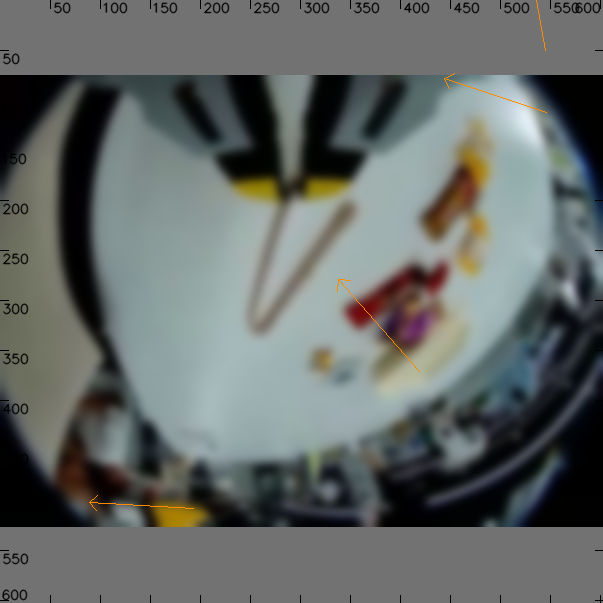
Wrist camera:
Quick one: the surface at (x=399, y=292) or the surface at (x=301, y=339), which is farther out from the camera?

the surface at (x=301, y=339)

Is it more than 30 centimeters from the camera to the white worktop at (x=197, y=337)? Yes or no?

no

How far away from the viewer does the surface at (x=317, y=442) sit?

71.1 centimeters

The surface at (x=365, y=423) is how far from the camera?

61.8 centimeters

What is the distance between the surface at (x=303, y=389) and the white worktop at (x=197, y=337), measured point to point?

19.7 centimeters

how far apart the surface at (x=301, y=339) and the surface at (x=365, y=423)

65.3 centimeters

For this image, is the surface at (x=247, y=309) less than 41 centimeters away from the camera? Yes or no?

yes

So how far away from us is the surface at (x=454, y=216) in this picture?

13.7 centimeters

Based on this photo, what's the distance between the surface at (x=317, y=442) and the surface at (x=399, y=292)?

84.9 centimeters

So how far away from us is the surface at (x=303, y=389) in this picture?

30.3 centimeters

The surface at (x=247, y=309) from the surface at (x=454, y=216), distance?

22.2 centimeters

